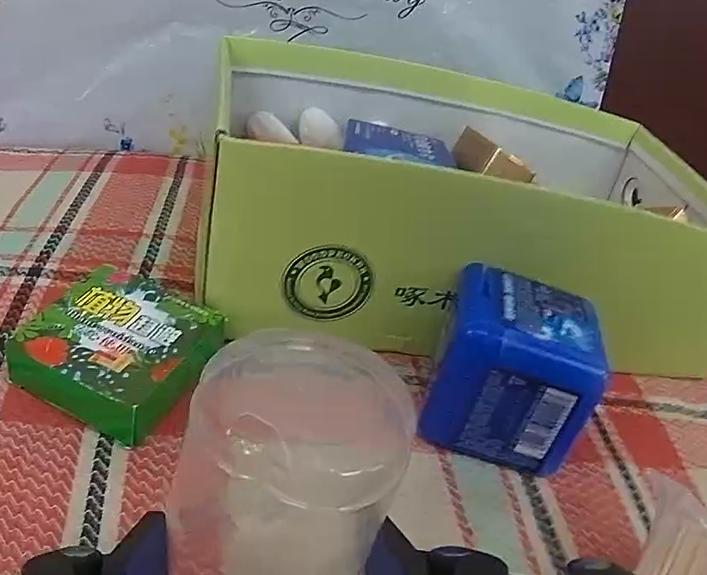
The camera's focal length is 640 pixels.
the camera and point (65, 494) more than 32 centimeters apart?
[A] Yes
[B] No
B
